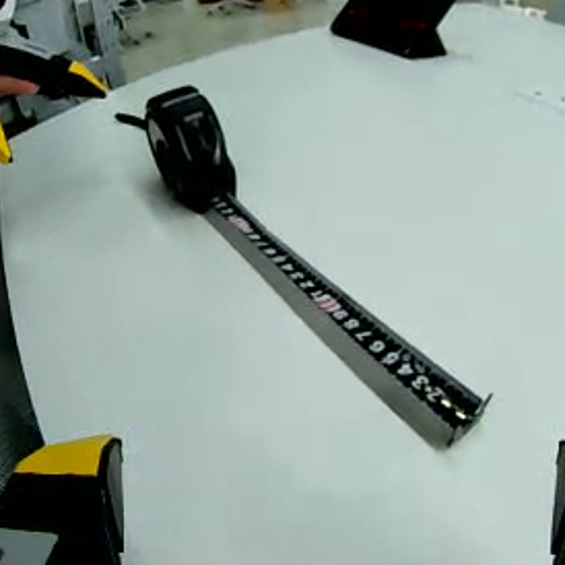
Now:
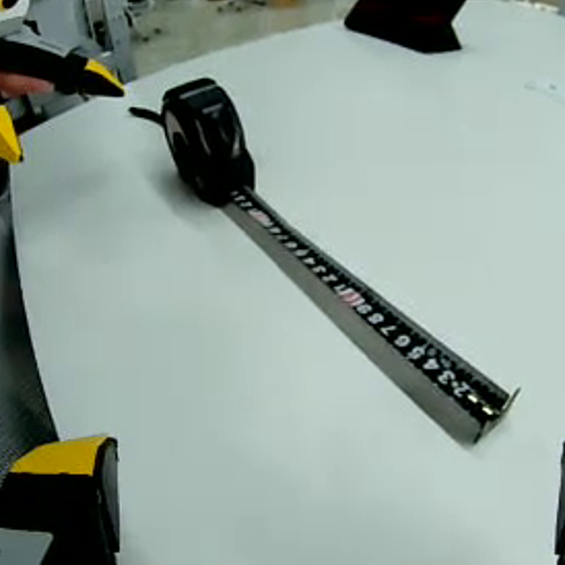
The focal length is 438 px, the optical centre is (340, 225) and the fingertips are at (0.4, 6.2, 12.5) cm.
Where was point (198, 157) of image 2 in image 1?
[181, 164]
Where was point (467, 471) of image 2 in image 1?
[442, 474]
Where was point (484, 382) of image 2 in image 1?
[457, 387]
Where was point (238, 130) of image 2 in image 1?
[219, 138]
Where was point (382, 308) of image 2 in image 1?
[357, 314]
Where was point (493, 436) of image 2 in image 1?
[467, 440]
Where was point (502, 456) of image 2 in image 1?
[476, 460]
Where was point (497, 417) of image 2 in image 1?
[470, 422]
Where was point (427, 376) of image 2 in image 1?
[401, 381]
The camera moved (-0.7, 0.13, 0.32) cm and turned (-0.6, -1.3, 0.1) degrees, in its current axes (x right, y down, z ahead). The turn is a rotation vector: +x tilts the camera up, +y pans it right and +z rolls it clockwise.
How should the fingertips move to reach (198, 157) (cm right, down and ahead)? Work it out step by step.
Same point in image 1: (181, 164)
Lens distortion: small
Without the rotation = (181, 164) rotated by (0.6, 1.3, -0.1) degrees = (192, 160)
Parallax in x = 192 - 198 = -6 px, too small to triangulate
Depth: about 30.7 cm
Right of the camera: about -10.4 cm
Down from the camera: about -5.0 cm
From the fingertips = (right, down, depth) - fingertips = (-10.4, -5.0, 30.7) - (0.4, 6.2, 12.5) = (-10.8, -11.2, 18.2) cm
Would the fingertips close on that exact spot? no
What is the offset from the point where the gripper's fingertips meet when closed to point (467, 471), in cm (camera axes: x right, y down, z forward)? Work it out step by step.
Same point in image 1: (442, 474)
Lens distortion: too large to triangulate
Depth: about 16.3 cm
Right of the camera: about 5.5 cm
Down from the camera: about 10.7 cm
From the fingertips = (right, down, depth) - fingertips = (5.5, 10.7, 16.3) - (0.4, 6.2, 12.5) = (5.1, 4.5, 3.8) cm
Would the fingertips close on that exact spot? no
